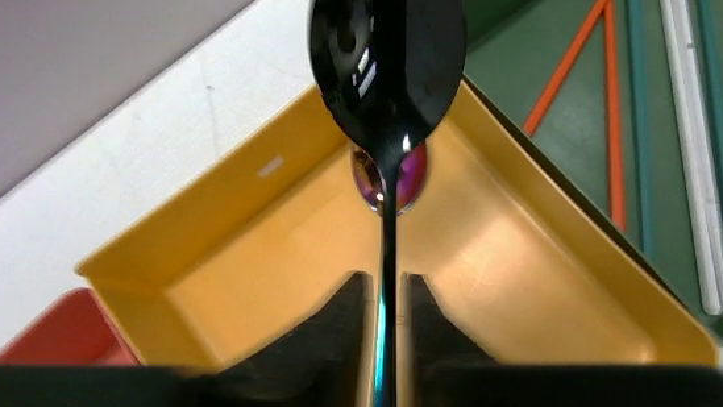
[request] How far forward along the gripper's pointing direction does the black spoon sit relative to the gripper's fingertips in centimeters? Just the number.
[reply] 4.7
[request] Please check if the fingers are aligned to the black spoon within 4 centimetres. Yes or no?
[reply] no
